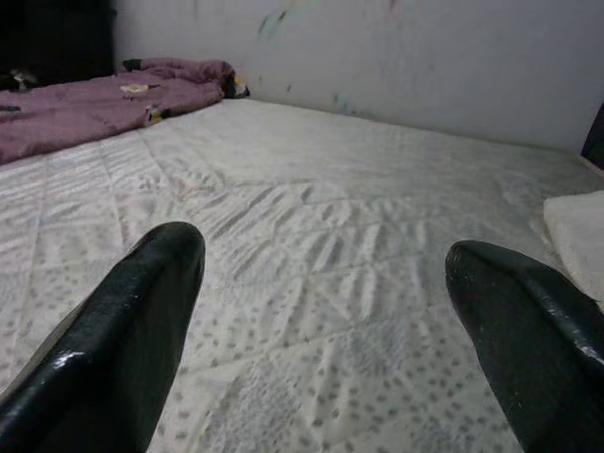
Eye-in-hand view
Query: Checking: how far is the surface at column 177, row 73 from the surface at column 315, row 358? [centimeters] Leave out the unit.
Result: 138.9
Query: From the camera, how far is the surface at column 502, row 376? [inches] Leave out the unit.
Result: 3.0
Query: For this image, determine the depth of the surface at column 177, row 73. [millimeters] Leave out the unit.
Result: 1448
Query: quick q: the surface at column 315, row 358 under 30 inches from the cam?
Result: Yes
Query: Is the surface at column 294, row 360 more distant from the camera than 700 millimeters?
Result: No
